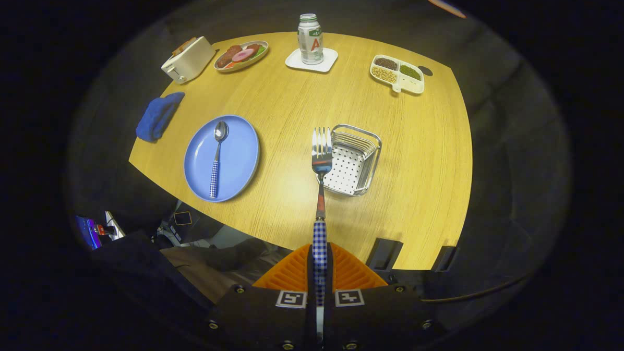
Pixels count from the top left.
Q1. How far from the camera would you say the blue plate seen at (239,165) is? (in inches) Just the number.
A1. 13.3

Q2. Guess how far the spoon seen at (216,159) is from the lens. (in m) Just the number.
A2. 0.336

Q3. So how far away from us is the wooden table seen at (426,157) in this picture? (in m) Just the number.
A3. 0.305

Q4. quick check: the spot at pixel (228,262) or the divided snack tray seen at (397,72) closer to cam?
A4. divided snack tray seen at (397,72)

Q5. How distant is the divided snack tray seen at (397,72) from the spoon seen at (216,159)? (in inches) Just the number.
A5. 20.5

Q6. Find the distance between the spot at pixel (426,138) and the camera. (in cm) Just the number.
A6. 31.2

